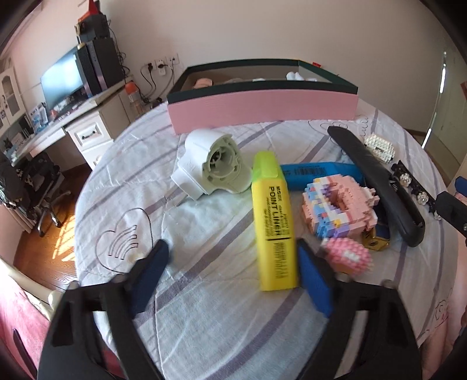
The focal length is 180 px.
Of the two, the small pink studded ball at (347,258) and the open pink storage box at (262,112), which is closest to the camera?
the small pink studded ball

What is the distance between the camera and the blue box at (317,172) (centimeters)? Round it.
approximately 14 centimeters

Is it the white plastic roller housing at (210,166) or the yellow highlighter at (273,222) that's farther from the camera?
the white plastic roller housing

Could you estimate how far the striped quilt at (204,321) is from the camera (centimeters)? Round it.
approximately 8 centimeters

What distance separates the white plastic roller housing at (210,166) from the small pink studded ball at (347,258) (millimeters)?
approximately 116 millimeters

